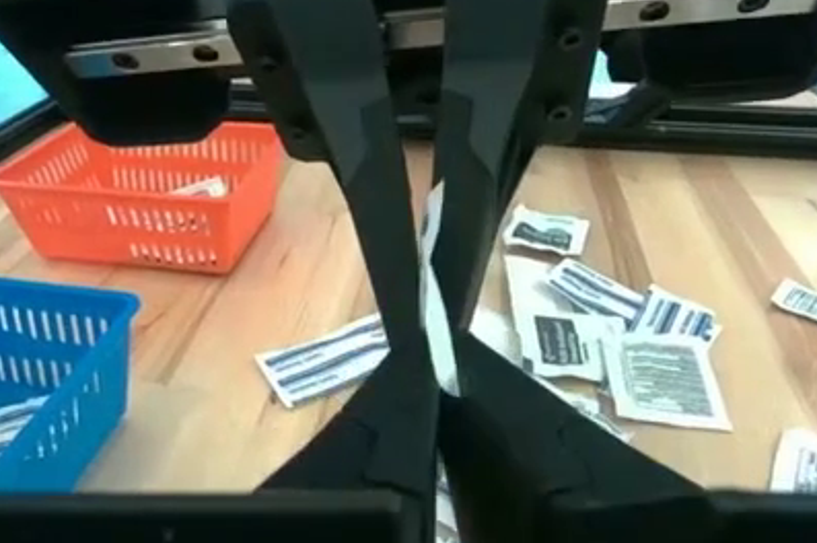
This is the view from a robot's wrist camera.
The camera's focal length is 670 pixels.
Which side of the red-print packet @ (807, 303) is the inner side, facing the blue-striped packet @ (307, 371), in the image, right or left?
left

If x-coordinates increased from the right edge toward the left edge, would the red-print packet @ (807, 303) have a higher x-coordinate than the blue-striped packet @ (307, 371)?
no

